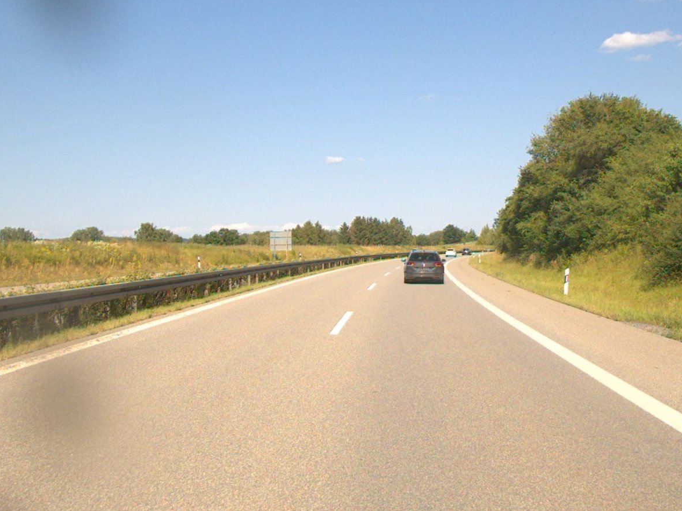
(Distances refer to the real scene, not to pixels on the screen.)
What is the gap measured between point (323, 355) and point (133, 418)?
5.12 metres

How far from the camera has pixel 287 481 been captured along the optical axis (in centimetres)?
615

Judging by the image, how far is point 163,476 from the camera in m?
6.32

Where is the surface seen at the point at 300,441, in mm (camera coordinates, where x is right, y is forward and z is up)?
(-310, 7438, -1393)

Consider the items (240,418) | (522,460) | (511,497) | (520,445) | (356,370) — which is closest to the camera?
(511,497)

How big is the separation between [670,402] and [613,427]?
1.47 meters

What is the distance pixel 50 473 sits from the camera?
6.39 metres

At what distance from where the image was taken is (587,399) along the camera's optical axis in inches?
374

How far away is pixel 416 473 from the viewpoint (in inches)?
252

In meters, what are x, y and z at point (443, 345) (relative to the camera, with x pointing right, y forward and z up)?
(1.62, 14.82, -1.36)

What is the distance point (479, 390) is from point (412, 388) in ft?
2.44

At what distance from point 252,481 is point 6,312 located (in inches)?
352

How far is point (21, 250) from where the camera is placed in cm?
6238

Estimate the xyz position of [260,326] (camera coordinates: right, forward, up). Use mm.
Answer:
(-1528, 18222, -1302)

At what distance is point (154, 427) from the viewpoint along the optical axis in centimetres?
807

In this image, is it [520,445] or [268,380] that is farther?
[268,380]

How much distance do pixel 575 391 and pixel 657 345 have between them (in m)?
5.46

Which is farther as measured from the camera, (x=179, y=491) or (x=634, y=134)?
(x=634, y=134)

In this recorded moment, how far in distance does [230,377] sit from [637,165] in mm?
39097

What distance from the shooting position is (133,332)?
54.6ft

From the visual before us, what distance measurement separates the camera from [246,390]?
10001 millimetres

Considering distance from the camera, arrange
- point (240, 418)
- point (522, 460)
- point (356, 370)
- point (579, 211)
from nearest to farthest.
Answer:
point (522, 460), point (240, 418), point (356, 370), point (579, 211)

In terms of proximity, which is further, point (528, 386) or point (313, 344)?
point (313, 344)
